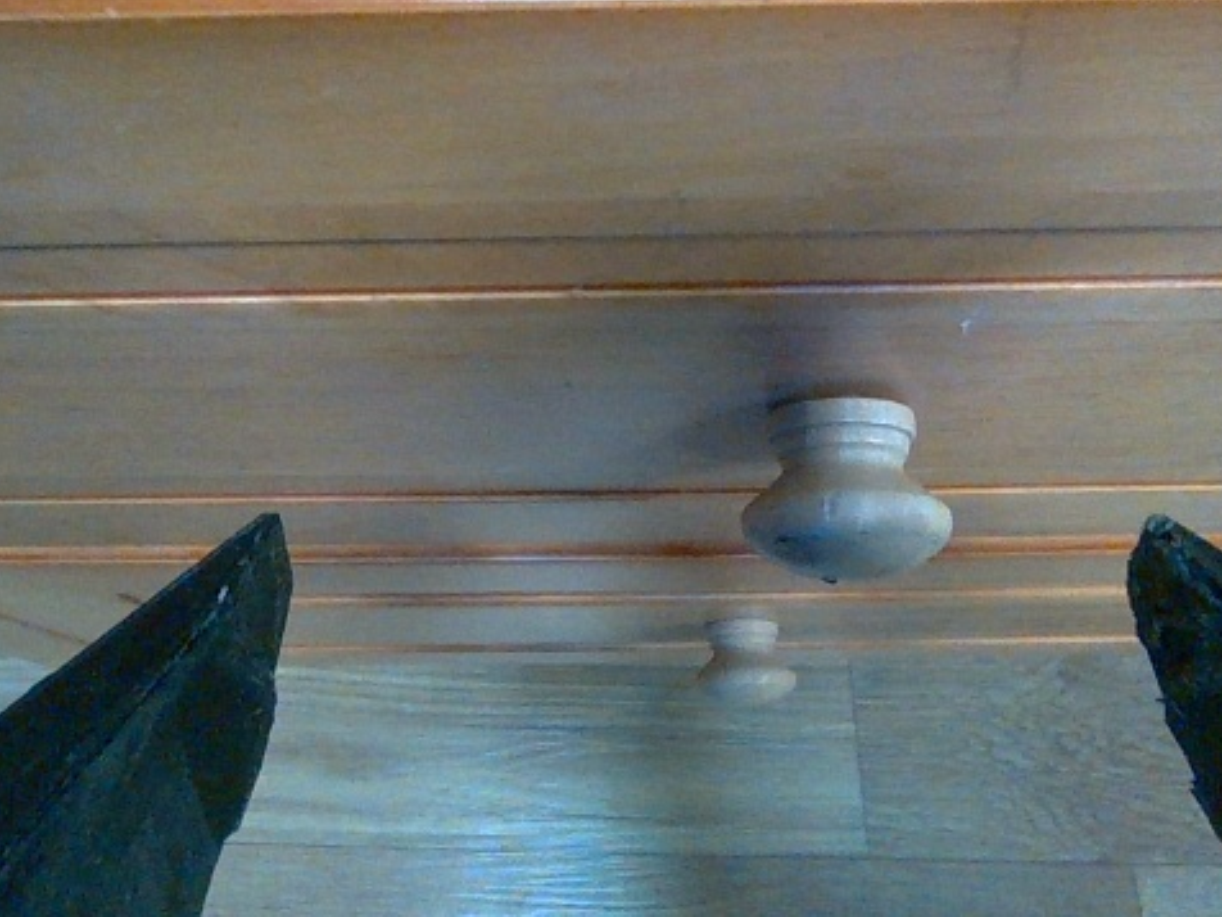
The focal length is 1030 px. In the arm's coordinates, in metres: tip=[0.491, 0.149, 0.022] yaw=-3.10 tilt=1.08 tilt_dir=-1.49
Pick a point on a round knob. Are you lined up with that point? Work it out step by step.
Round knob: at (848, 494)
Where the gripper would land if lowered vertically: (674, 838)
Offset right in the image ≈ 0.017 m
Offset up in the image ≈ 0.006 m
Image right, in the arm's axes = (cos(yaw), sin(yaw)) = (cos(-3.10), sin(-3.10)) = (-0.999, -0.042)
Image up, in the arm's axes = (-sin(yaw), cos(yaw)) = (0.042, -0.999)
Move = offset right · image right + offset up · image up = 0.017 · (-0.999, -0.042) + 0.006 · (0.042, -0.999) = (-0.017, -0.007) m
Goal = tip + move = (0.491, 0.149) + (-0.017, -0.007) = (0.474, 0.142) m
Distance to move = √((-0.017)² + (-0.007)²) = 0.018 m
Lined up (within 0.02 m)? 0.018 < 0.02, so yes
